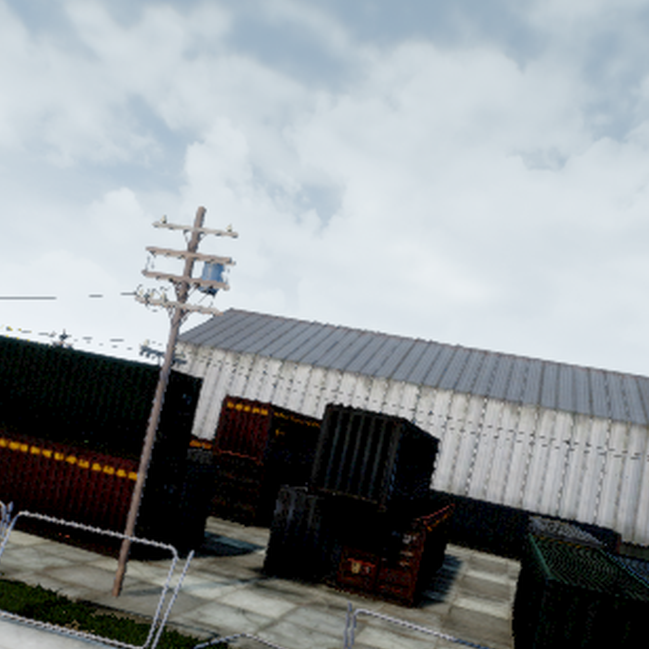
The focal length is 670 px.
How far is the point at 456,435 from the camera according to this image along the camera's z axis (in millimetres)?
56462

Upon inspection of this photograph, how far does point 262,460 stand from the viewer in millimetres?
31771

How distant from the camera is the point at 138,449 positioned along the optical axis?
2028 cm

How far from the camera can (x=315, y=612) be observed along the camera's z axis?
18.1 m

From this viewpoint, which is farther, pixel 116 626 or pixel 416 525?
pixel 416 525

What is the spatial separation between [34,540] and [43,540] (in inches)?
10.9

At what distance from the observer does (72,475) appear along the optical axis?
68.0 feet

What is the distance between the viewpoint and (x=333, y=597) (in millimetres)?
20414

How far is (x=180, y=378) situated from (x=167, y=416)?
1273 millimetres

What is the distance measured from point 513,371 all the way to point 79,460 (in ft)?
165

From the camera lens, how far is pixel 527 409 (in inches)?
2213

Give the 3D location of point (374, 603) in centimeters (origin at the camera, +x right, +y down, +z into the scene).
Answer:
(161, 915, 2066)

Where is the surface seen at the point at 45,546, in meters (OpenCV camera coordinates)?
(-8.30, 6.78, 19.41)

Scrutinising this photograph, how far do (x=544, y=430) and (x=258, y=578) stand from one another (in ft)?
131

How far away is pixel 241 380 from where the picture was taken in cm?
6291

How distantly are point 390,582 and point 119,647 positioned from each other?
10692 mm

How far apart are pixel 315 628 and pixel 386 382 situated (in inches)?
1726

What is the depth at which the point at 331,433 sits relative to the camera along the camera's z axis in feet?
69.8

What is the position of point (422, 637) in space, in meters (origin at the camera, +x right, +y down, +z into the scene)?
(2.75, 8.86, 17.75)
